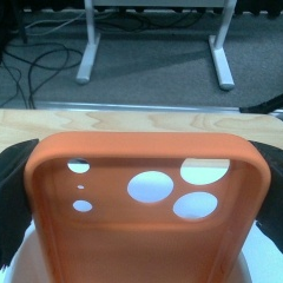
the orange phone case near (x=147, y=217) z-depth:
3.7 inches
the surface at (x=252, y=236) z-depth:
8.5 inches
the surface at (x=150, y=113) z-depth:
13.0 inches
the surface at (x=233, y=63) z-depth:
60.3 inches
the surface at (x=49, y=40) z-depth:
62.8 inches
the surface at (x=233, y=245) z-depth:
3.8 inches
